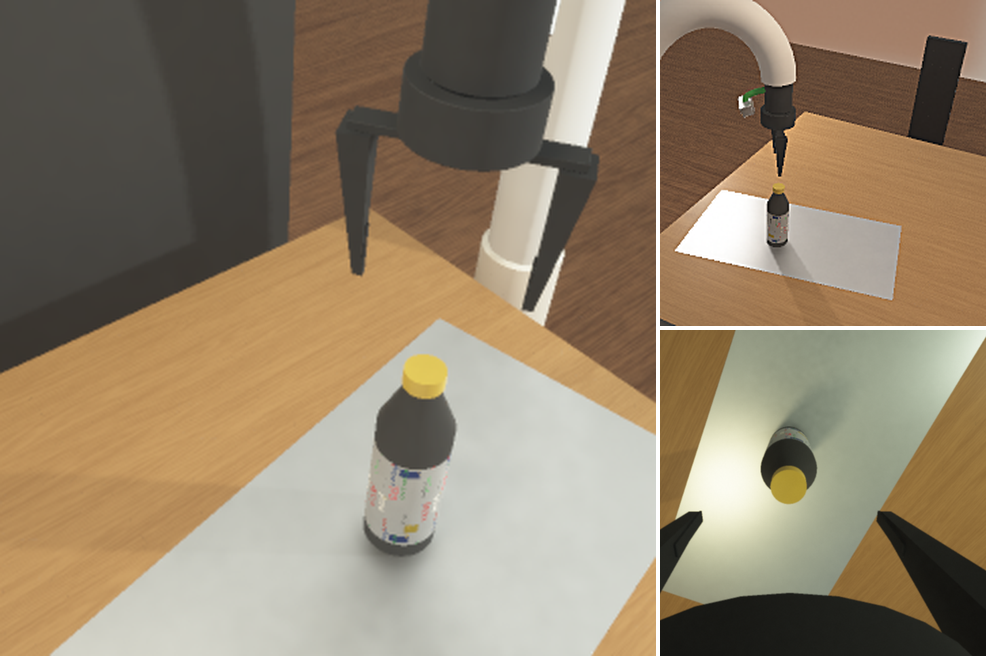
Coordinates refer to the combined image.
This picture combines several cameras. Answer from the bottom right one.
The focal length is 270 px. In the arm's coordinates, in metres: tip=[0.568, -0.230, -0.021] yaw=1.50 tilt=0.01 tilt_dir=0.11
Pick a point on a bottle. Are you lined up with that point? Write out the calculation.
Bottle: at (788, 457)
Spot straight below the gripper: (789, 481)
Error right in the image ~ 0.000 m
Error up in the image ~ 0.013 m
Image right, in the arm's axes = (cos(yaw), sin(yaw)) = (cos(1.50), sin(1.50)) = (0.071, 0.997)
Image up, in the arm's axes = (-sin(yaw), cos(yaw)) = (-0.997, 0.071)
Move = error right * image right + error up * image up = 0.000 * (0.071, 0.997) + 0.013 * (-0.997, 0.071) = (-0.013, 0.001) m
Target = tip + move = (0.568, -0.230) + (-0.013, 0.001) = (0.555, -0.229) m
Length of the move = sqrt((-0.013)**2 + 0.001**2) = 0.013 m
Lined up (within 0.02 m)? 0.013 < 0.02, so yes
